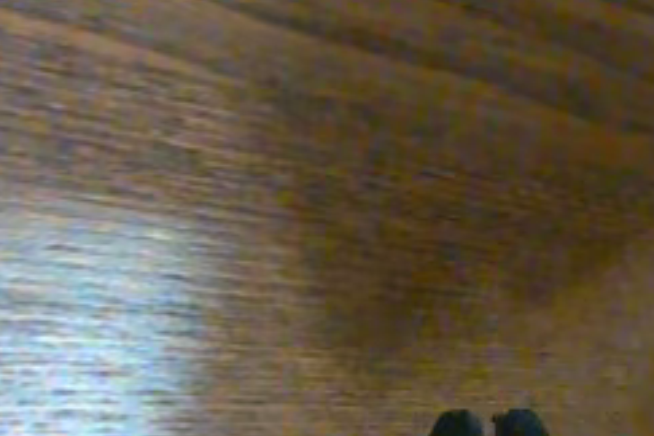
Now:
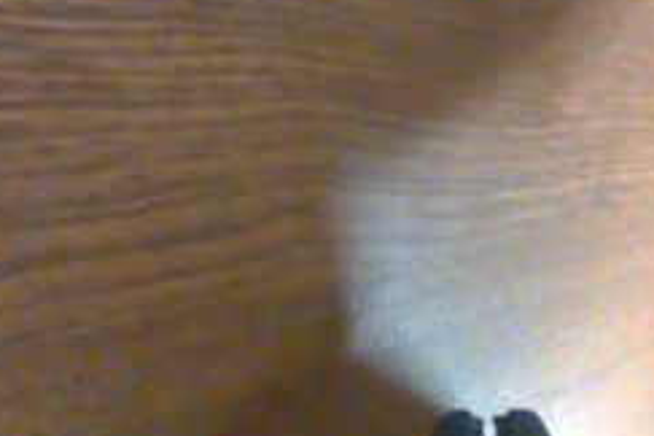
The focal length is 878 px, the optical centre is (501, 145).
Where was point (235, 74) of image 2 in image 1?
out of view
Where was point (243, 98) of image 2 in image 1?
out of view
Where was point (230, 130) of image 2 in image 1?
out of view
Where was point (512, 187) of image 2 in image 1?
out of view
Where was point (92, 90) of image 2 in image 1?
out of view
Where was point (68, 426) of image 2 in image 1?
out of view
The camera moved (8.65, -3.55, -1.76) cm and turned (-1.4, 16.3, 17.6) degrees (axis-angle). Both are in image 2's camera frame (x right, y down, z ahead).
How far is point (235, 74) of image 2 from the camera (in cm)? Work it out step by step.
Match in image 1: out of view, so can't triangulate
Depth: about 18.0 cm
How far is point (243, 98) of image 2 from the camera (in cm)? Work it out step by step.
Match in image 1: out of view, so can't triangulate
Depth: about 18.4 cm
